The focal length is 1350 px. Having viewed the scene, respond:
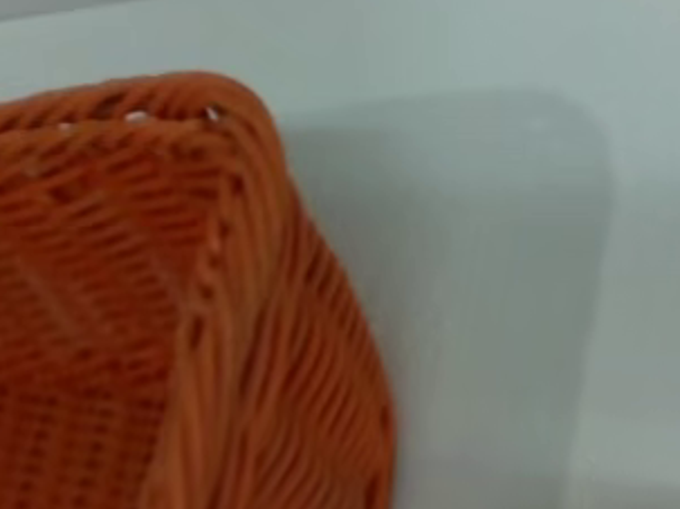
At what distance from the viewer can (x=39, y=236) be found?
0.328 metres

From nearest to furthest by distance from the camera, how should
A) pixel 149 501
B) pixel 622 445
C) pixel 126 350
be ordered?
1. pixel 149 501
2. pixel 622 445
3. pixel 126 350

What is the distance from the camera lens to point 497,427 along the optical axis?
11.91 inches

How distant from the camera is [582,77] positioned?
0.324 meters

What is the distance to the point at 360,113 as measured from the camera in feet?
1.194

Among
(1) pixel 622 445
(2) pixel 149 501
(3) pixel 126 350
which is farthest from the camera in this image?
(3) pixel 126 350

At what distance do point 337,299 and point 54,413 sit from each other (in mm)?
140

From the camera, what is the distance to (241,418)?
0.774 feet

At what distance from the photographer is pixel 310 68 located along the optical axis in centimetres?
38.2

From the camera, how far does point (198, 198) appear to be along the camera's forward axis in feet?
0.934

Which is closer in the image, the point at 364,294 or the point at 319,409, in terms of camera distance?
the point at 319,409

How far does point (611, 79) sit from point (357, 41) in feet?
0.270

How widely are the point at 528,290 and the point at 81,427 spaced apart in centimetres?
13.8

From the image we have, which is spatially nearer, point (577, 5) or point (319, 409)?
point (319, 409)

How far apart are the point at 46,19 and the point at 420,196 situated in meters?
0.190

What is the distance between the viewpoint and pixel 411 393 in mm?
319

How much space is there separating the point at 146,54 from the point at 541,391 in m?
0.192

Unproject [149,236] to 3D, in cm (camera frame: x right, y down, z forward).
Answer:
(-4.3, -0.4, 30.8)

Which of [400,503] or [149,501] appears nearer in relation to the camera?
[149,501]

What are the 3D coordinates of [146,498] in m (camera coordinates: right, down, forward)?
(-0.032, 0.041, 0.225)

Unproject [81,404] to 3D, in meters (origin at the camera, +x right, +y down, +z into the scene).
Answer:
(-0.072, 0.042, 0.379)

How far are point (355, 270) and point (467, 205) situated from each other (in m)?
0.034

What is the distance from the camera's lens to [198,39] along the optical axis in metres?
0.417
